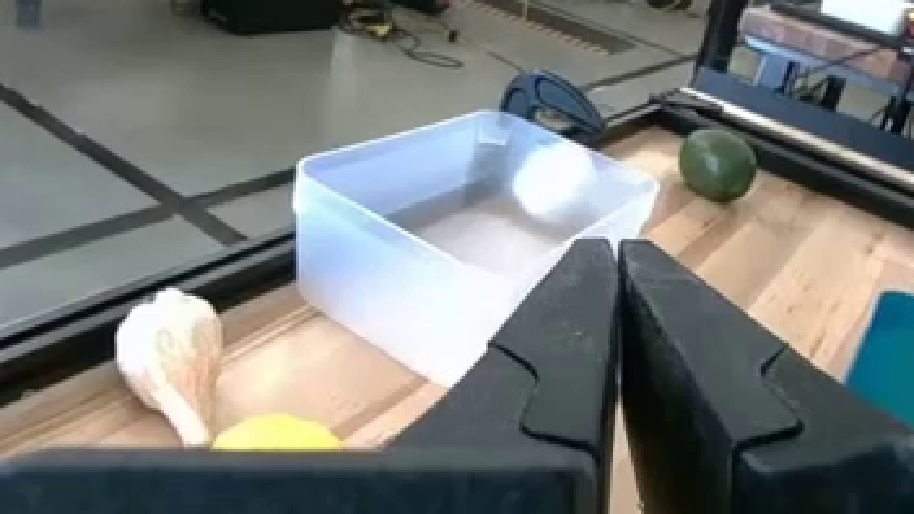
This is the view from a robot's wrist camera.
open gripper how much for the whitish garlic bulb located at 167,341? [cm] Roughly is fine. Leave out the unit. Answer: 4
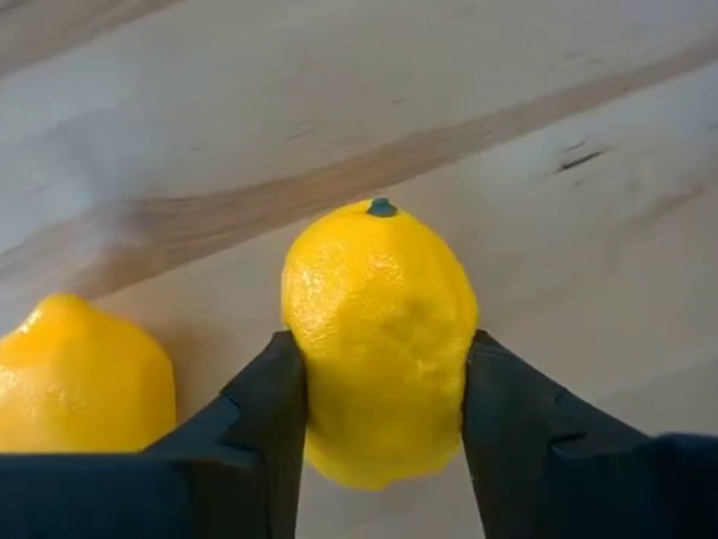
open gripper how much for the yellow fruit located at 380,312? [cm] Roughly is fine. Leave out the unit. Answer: 3
